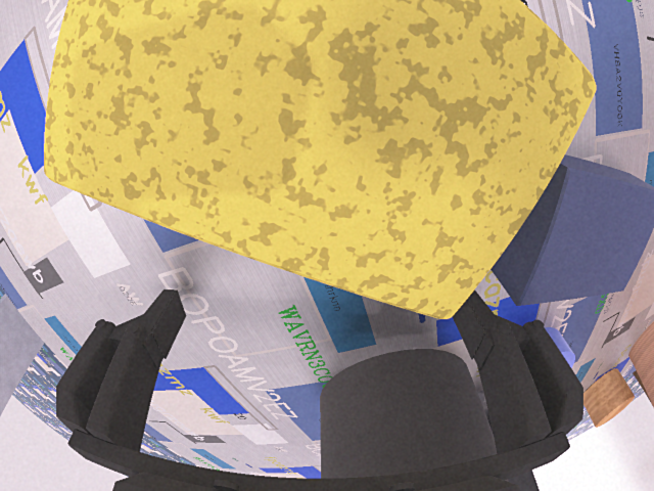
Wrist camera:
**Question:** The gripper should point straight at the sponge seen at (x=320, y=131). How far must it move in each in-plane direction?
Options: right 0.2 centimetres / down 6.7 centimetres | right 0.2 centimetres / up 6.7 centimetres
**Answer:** right 0.2 centimetres / up 6.7 centimetres

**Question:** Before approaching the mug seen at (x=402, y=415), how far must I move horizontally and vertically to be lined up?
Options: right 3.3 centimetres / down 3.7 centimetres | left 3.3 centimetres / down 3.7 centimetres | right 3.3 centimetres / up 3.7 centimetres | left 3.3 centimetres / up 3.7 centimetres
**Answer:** right 3.3 centimetres / down 3.7 centimetres

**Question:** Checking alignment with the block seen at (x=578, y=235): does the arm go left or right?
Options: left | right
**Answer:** right

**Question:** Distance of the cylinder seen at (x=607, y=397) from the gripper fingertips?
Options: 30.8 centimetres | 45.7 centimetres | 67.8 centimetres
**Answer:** 30.8 centimetres

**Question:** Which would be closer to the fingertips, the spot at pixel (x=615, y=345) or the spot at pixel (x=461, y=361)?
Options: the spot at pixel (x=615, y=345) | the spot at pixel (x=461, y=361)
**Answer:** the spot at pixel (x=461, y=361)

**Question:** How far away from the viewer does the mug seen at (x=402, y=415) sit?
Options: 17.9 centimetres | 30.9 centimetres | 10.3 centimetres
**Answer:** 10.3 centimetres

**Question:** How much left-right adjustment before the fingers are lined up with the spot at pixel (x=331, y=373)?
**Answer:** right 0.6 centimetres

